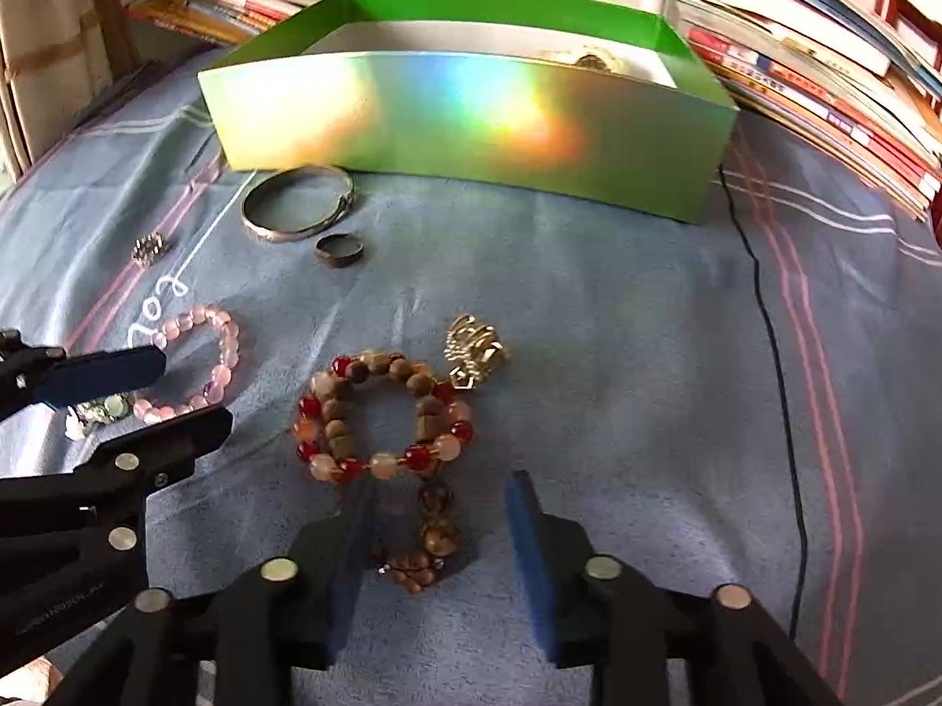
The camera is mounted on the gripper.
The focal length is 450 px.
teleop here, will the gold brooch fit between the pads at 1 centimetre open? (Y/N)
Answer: N
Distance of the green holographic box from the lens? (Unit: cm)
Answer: 18.5 centimetres
